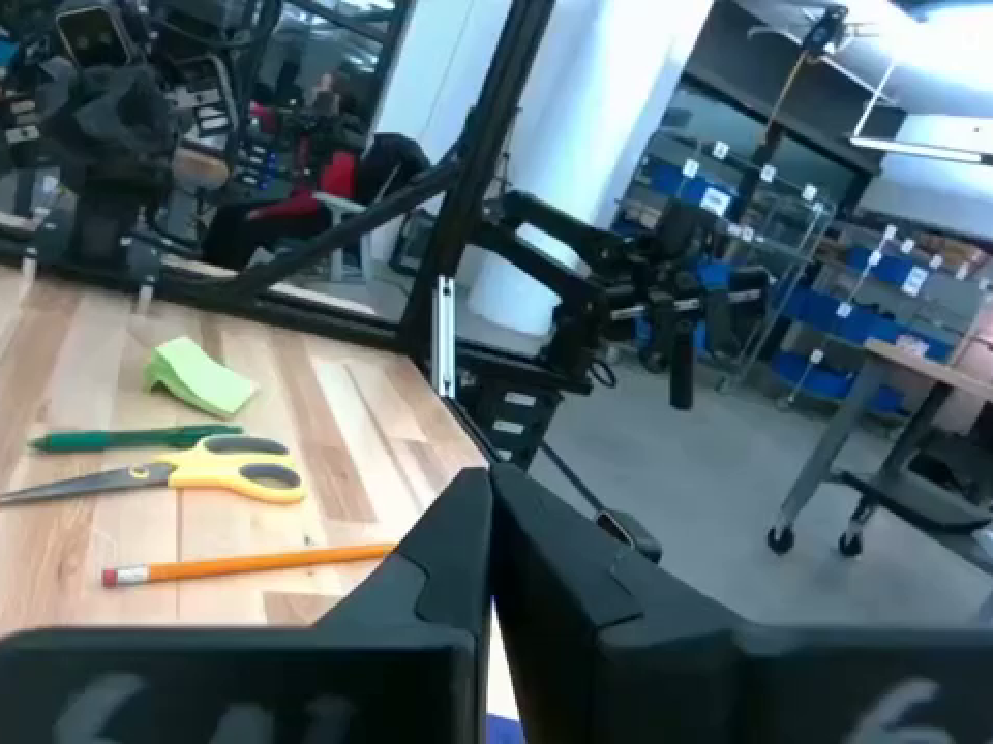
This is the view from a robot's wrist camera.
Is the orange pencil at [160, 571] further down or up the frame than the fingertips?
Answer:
Down.
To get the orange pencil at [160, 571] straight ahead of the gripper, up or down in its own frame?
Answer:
Down.
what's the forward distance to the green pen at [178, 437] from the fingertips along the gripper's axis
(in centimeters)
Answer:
Approx. 32.6 centimeters.
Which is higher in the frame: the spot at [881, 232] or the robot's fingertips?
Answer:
The spot at [881, 232].
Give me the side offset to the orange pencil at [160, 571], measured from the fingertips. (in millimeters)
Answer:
144 millimeters to the left.
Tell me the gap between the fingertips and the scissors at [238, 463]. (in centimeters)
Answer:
Approx. 38.0 centimeters.
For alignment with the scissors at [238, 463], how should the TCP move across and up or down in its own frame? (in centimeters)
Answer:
13.8 centimeters to the left / 15.7 centimeters down.
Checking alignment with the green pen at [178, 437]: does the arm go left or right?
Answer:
Left.
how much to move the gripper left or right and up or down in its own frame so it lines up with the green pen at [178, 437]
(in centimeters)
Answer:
18.0 centimeters to the left / 14.1 centimeters down.
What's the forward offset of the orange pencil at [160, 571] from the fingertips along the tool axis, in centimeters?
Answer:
Approx. 18.9 centimeters.
